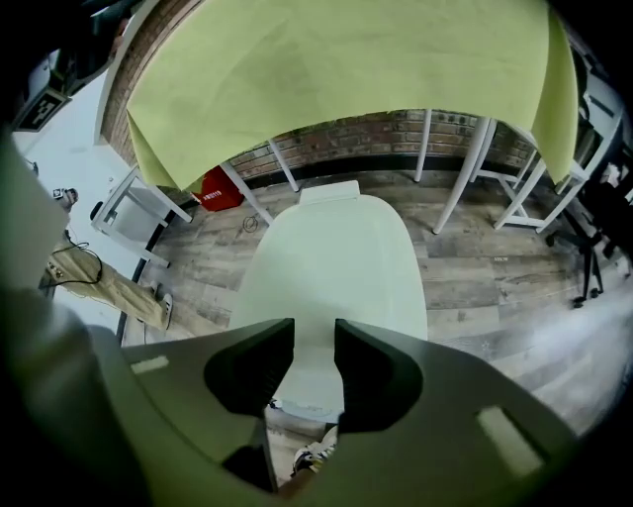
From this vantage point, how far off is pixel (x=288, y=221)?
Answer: Around 222 mm.
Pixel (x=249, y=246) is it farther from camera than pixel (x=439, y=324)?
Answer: Yep.
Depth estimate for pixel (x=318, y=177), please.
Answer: Roughly 915 mm from the viewpoint.
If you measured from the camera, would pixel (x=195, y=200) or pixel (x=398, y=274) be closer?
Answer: Looks like pixel (x=398, y=274).
